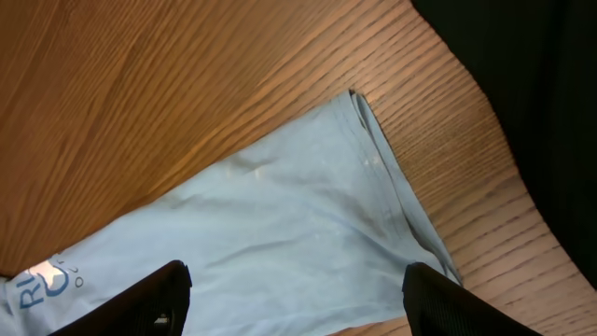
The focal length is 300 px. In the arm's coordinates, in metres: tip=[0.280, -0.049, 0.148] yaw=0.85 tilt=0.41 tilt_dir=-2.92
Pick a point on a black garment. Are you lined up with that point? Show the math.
Black garment: at (523, 41)
Where the gripper would land: (361, 177)
Error right in the image ~ 0.095 m
Error up in the image ~ 0.093 m
Image right, in the arm's axes = (cos(yaw), sin(yaw)) = (cos(0.85), sin(0.85)) = (0.660, 0.751)
Image up, in the arm's axes = (-sin(yaw), cos(yaw)) = (-0.751, 0.660)
Move = error right * image right + error up * image up = 0.095 * (0.660, 0.751) + 0.093 * (-0.751, 0.660) = (-0.007, 0.133) m
Target = tip + move = (0.280, -0.049) + (-0.007, 0.133) = (0.273, 0.084) m
Distance to move = sqrt((-0.007)**2 + 0.133**2) = 0.133 m
Lined up (within 0.02 m)? 0.133 >= 0.02, so no
